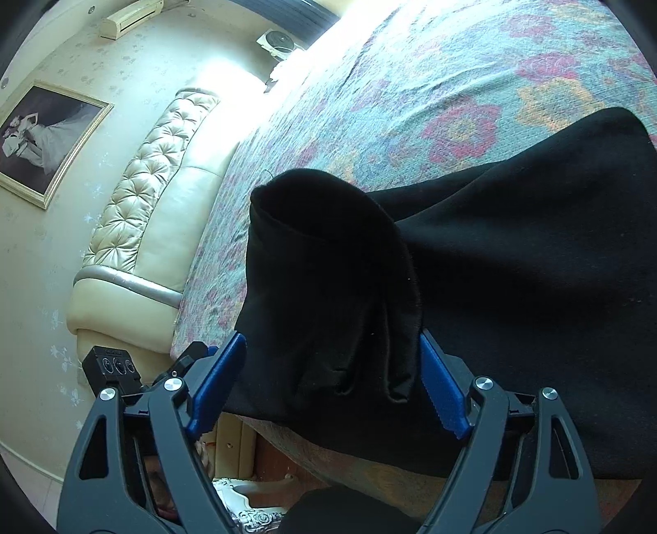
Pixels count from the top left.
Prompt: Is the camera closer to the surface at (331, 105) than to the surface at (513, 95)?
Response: no

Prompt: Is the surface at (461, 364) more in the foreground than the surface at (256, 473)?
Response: yes

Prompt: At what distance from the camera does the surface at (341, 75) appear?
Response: 45.2cm.

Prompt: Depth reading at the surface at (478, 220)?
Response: The surface at (478, 220) sits about 11.5cm away.

